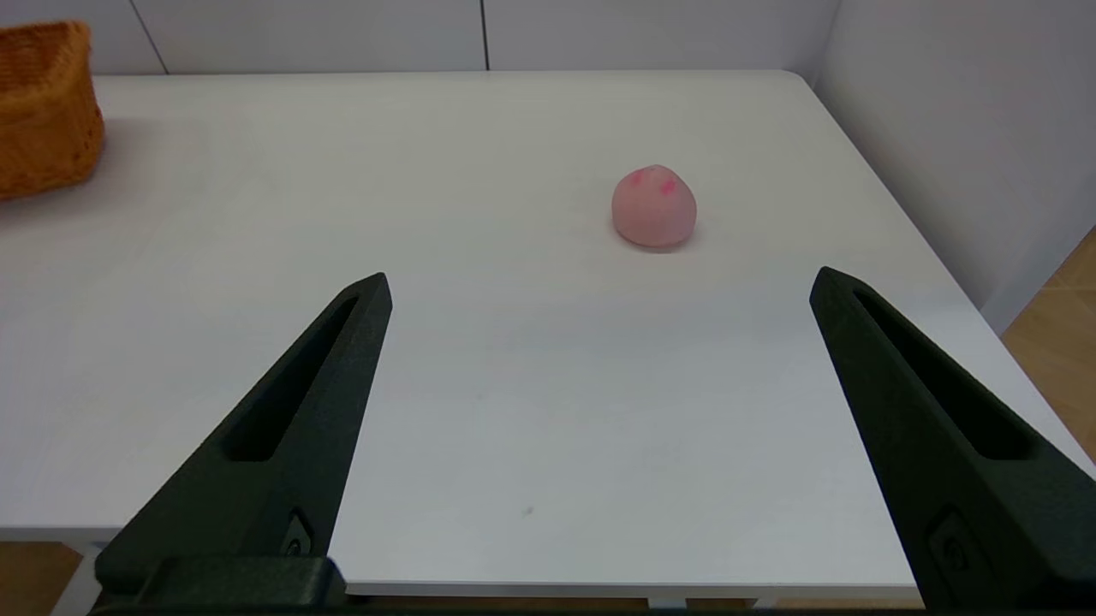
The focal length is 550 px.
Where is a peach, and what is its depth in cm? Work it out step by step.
Position in the image: (652, 206)
Edges: (611, 207), (696, 207)
Span in pixels = 696 - 611 = 85 px
True span ~ 6.0 cm
Distance from the camera = focal length * true span / span in pixels = 550 * 6.0 / 85 = 38.8 cm
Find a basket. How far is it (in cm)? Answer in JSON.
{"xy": [43, 103], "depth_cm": 41.6}
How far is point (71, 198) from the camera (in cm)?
46.1
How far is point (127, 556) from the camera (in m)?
0.063
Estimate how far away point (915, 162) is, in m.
0.450
